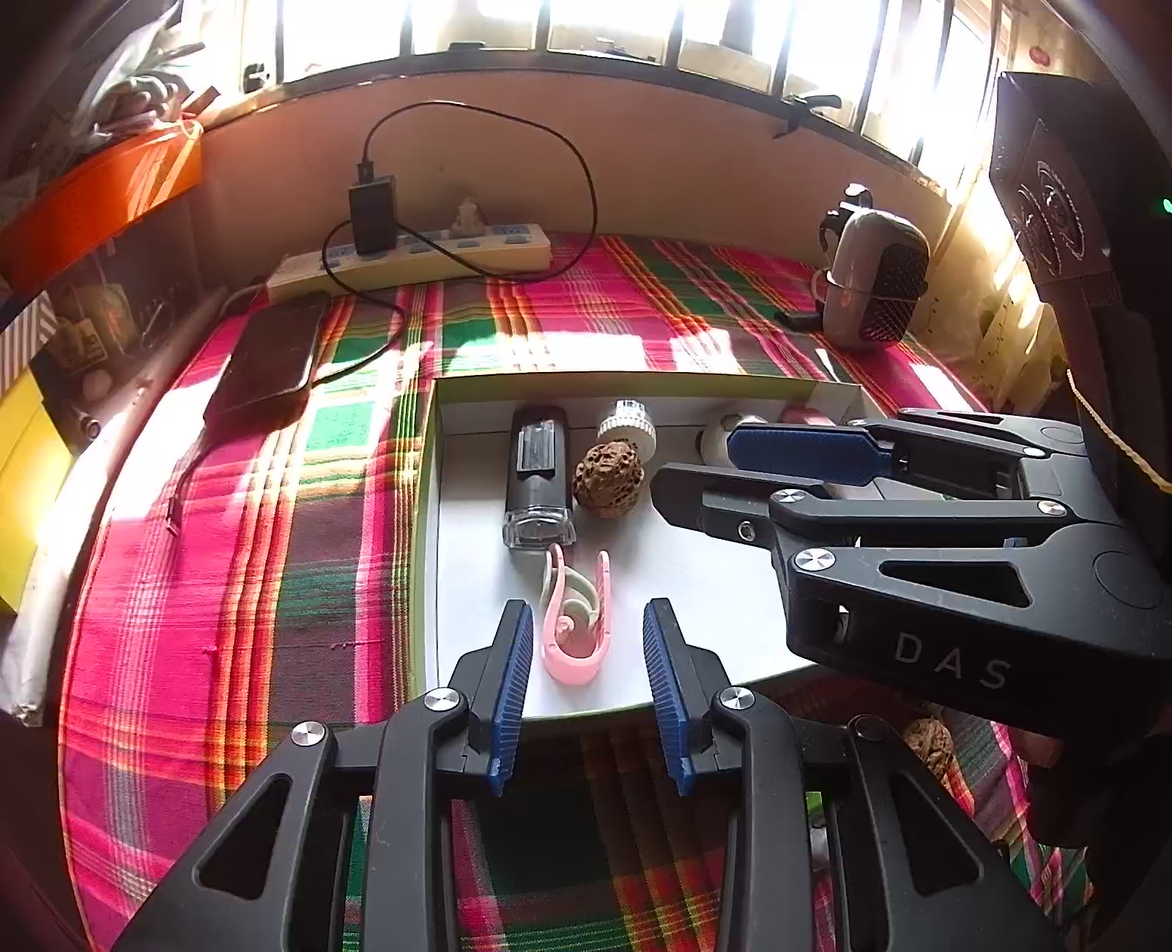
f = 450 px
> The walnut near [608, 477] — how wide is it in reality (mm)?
29 mm
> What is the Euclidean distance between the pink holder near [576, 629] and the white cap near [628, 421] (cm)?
9.3 cm
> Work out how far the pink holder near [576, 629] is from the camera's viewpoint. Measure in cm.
14.5 cm
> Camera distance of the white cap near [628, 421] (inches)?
7.6 in
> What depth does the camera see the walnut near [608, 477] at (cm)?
17.2 cm
